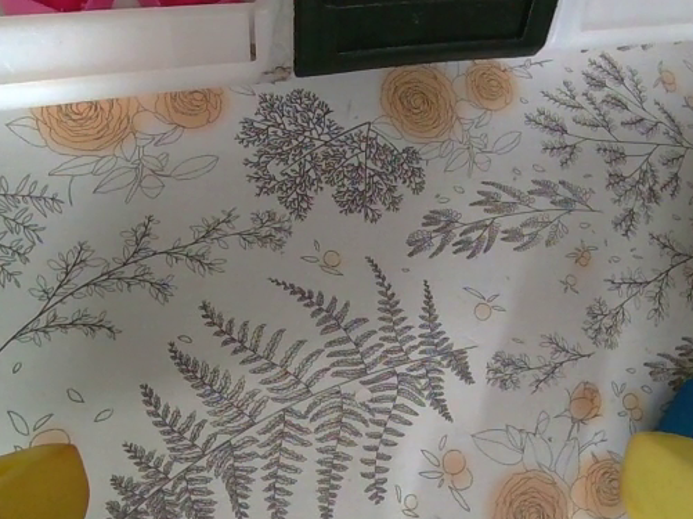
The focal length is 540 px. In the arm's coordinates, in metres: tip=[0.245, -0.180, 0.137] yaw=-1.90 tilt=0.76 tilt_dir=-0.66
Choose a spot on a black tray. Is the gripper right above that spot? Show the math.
Black tray: at (421, 36)
Spot straight below the gripper: (257, 436)
Error right in the picture ≈ 0.057 m
Error up in the picture ≈ 0.159 m
Picture right, in the arm's axes = (cos(yaw), sin(yaw)) = (cos(-1.90), sin(-1.90)) = (-0.323, -0.946)
Picture up, in the arm's axes = (-sin(yaw), cos(yaw)) = (0.946, -0.323)
Move = error right * picture right + error up * picture up = 0.057 * (-0.323, -0.946) + 0.159 * (0.946, -0.323) = (0.132, -0.105) m
New position = tip + move = (0.245, -0.180) + (0.132, -0.105) = (0.377, -0.285) m
Length of the move = sqrt(0.132^2 + (-0.105)^2) = 0.169 m
Lined up (within 0.02 m)? 0.169 >= 0.02, so no
